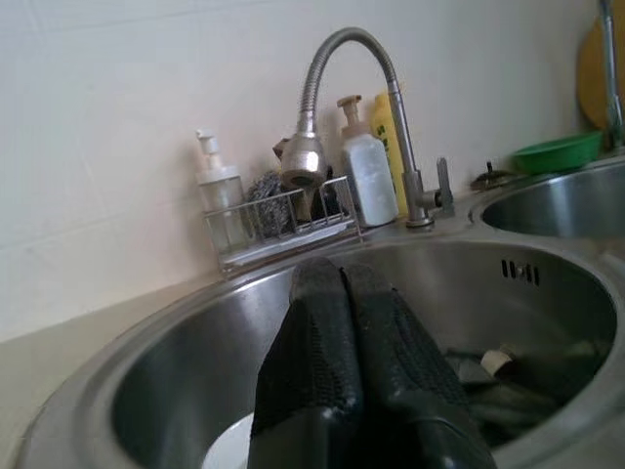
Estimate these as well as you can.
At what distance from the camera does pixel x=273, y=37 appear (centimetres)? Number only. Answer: 56
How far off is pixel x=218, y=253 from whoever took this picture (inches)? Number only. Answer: 20
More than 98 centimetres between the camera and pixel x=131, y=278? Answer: no
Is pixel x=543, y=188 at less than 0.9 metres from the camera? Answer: yes
